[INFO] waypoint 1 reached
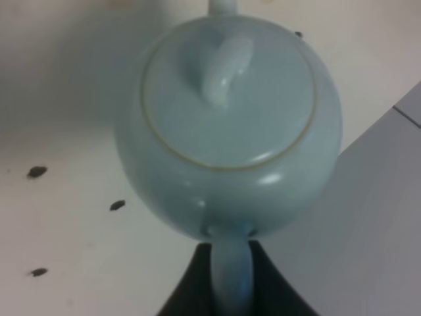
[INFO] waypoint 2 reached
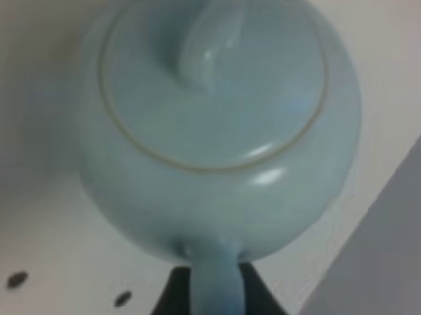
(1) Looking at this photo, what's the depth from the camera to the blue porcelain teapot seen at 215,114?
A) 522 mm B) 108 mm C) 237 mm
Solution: B
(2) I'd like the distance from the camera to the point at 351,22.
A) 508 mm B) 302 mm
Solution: B
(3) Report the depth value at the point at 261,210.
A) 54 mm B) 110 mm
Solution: B
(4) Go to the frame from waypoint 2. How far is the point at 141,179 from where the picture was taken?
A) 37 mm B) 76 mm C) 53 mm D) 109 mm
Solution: D
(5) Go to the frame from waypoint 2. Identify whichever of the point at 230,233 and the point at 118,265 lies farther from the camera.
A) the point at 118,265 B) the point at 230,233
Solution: A
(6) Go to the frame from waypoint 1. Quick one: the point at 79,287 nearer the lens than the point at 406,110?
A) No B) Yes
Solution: B
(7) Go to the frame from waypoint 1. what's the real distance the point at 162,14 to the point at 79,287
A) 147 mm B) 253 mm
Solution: A
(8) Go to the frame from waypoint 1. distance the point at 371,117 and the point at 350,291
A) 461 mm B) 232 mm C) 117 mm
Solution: B
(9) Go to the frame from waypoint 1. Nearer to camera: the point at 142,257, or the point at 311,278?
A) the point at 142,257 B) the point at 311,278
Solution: A
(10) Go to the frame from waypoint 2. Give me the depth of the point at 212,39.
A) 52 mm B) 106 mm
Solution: B
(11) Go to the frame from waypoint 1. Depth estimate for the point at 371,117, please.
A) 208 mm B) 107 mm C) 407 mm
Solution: C
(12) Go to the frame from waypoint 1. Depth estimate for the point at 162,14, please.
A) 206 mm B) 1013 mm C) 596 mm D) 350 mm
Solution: A
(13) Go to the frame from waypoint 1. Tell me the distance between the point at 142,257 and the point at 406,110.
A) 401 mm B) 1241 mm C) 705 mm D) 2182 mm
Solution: A
